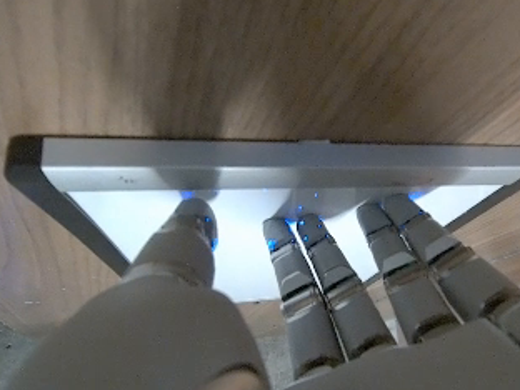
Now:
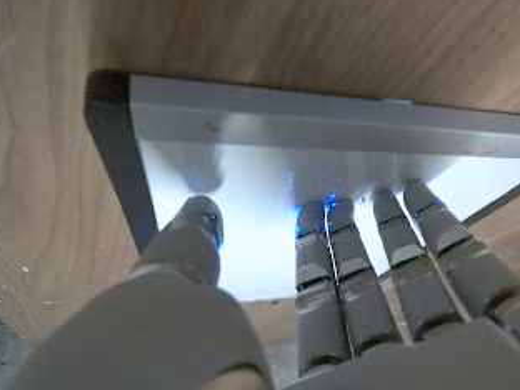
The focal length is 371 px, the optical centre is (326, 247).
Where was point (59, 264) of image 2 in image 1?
[25, 273]
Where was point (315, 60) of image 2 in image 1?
[214, 113]
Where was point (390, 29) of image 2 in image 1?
[281, 86]
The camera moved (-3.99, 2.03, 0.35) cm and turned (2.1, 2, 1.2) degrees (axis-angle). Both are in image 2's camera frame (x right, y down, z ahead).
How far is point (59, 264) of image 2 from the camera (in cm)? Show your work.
Match in image 1: (25, 273)
Lens distortion: small
With the camera's turn undone = (25, 273) rotated by (-2.1, -2, -1.2) degrees = (3, 294)
Parallax in x = 3 - 59 = -56 px
Pixels from centre = 3 - 326 = -323 px
Depth = (focal length · move right - pixels from centre · move ahead) / parallax = (371 · (-3.99) - (-323) · 0.35) / (-56) = (-1480.29 - (-113.05)) / (-56) = -1367.24 / (-56) = 24.4 cm
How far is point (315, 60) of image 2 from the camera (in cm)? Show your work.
Match in image 1: (214, 113)
Lens distortion: small, but non-square pixels can throw off triangulation
Depth by eye ≈ 12.3 cm
